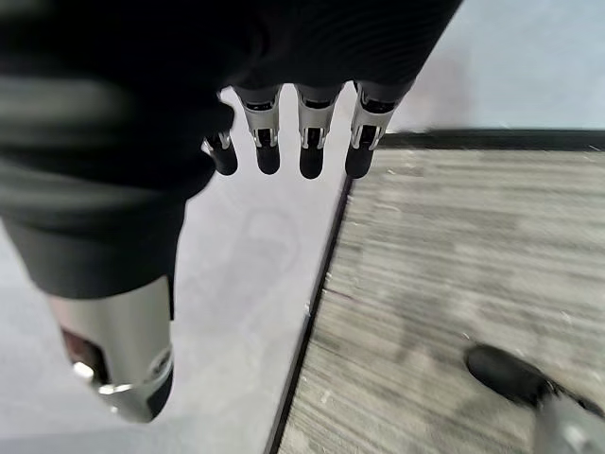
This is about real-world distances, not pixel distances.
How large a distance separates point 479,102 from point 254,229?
18.13 inches

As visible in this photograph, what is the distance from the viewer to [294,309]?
0.668 m

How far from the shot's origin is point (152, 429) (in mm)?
419

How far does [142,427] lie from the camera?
0.404 metres

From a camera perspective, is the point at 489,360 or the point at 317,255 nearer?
the point at 489,360

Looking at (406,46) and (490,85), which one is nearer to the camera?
(406,46)

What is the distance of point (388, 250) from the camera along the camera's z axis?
0.678 m

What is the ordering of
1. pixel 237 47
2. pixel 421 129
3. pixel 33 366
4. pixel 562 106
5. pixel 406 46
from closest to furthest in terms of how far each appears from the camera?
1. pixel 237 47
2. pixel 406 46
3. pixel 33 366
4. pixel 562 106
5. pixel 421 129

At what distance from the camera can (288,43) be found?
6.9cm

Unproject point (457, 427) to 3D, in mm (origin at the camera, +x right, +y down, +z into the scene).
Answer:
(290, 318, 512)

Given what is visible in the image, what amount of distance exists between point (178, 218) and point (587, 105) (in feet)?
2.128

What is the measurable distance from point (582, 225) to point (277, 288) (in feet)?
1.789

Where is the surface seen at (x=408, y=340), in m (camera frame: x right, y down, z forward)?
(0.242, 0.197, 0.596)

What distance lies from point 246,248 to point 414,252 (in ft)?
1.225

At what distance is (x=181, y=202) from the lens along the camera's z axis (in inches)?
2.53

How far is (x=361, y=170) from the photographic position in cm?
15.7

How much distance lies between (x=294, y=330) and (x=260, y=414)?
18.8cm

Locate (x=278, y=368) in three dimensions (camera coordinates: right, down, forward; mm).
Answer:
(-21, 283, 664)

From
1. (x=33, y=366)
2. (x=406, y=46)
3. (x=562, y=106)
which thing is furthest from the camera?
(x=562, y=106)

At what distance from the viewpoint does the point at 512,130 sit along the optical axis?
56.7 cm

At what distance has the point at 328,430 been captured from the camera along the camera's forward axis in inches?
24.78

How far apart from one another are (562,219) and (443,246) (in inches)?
7.58

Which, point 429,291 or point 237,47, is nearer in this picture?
point 237,47
